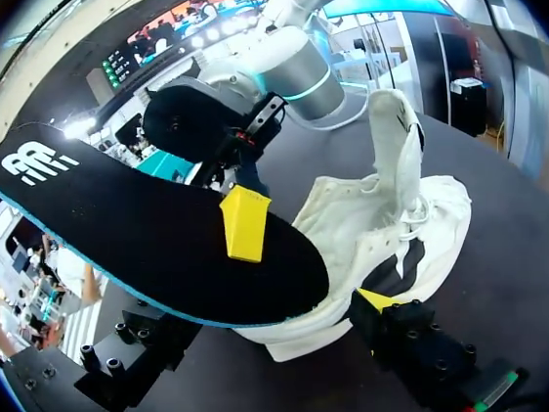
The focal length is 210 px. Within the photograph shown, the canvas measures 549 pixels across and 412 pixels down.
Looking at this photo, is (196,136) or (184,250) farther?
(196,136)

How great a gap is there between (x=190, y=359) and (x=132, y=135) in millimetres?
6615

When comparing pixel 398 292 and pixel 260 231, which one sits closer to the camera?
pixel 260 231

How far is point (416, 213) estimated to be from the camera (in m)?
0.135

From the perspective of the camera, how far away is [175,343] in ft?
0.219

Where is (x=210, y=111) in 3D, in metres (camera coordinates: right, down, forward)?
(-0.052, -0.076, 0.149)

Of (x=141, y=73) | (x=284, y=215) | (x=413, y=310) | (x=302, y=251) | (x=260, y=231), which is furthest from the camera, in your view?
(x=141, y=73)

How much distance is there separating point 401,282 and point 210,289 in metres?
0.144

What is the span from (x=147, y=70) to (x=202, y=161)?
6781 mm

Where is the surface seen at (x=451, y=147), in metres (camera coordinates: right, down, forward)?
(0.347, -0.120, 0.282)

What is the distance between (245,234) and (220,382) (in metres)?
0.192

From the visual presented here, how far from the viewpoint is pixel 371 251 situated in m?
0.116

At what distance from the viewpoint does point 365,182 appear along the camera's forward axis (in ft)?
0.527

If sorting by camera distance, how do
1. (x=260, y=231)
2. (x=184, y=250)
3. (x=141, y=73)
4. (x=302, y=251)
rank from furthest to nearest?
1. (x=141, y=73)
2. (x=302, y=251)
3. (x=260, y=231)
4. (x=184, y=250)

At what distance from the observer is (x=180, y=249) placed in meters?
0.088

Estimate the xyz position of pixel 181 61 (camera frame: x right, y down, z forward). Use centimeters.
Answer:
(-268.2, -415.9, 440.4)

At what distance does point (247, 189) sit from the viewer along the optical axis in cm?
11.7

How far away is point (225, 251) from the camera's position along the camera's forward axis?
104mm

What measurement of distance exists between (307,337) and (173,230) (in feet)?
0.450

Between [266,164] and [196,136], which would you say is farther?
[266,164]

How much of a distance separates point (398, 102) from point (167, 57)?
21.906 feet

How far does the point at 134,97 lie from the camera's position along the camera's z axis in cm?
455.5

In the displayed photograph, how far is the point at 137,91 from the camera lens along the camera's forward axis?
4504mm
